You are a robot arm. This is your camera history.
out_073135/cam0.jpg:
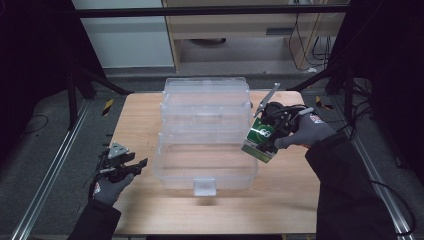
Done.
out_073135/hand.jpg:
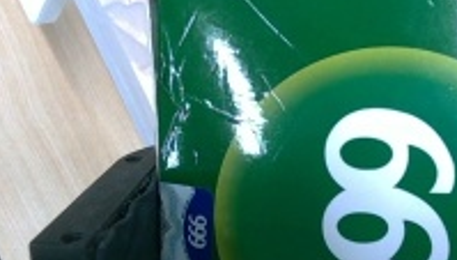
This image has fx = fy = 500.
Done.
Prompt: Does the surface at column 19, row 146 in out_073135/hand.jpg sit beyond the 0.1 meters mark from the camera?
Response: yes

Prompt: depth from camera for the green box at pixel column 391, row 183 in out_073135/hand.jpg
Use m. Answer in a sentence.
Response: The depth of the green box at pixel column 391, row 183 in out_073135/hand.jpg is 0.075 meters.

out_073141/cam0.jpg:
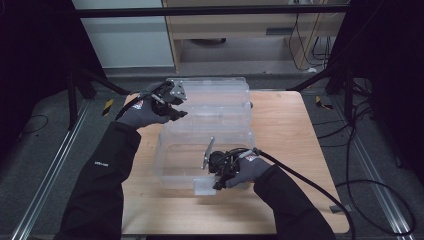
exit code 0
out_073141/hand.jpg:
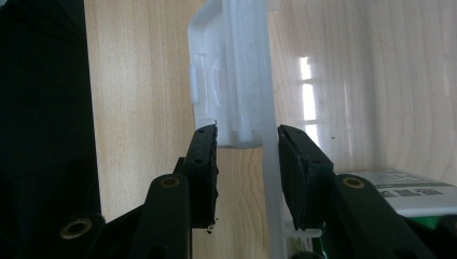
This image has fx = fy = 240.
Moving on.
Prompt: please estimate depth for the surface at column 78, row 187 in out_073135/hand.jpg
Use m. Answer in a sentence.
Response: The camera's distance to the surface at column 78, row 187 in out_073135/hand.jpg comes out to 0.321 meters.

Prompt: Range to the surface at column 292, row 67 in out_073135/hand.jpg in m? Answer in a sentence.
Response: The surface at column 292, row 67 in out_073135/hand.jpg appears at a camera distance of 0.076 meters.

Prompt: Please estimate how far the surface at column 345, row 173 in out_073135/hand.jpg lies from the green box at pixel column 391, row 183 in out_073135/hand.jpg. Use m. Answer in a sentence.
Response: The estimated distance from the green box at pixel column 391, row 183 in out_073135/hand.jpg to the surface at column 345, row 173 in out_073135/hand.jpg is 0.007 meters.

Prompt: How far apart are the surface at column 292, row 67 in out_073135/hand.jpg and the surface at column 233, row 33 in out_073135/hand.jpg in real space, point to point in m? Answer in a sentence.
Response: The 3D distance between the surface at column 292, row 67 in out_073135/hand.jpg and the surface at column 233, row 33 in out_073135/hand.jpg comes to 0.010 meters.

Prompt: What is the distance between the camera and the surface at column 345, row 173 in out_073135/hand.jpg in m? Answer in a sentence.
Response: The distance from the camera to the surface at column 345, row 173 in out_073135/hand.jpg is 0.076 meters.

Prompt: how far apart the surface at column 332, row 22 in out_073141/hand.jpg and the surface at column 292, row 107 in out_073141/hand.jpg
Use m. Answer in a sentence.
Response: The distance of the surface at column 332, row 22 in out_073141/hand.jpg from the surface at column 292, row 107 in out_073141/hand.jpg is about 0.067 meters.

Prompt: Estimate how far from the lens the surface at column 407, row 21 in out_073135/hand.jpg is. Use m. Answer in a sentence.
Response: The camera's distance to the surface at column 407, row 21 in out_073135/hand.jpg comes out to 0.071 meters.

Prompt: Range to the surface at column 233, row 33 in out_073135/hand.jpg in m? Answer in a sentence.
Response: The camera's distance to the surface at column 233, row 33 in out_073135/hand.jpg comes out to 0.077 meters.

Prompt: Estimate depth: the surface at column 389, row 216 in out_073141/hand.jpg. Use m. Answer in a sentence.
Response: The photo places the surface at column 389, row 216 in out_073141/hand.jpg at a depth of 0.055 meters.

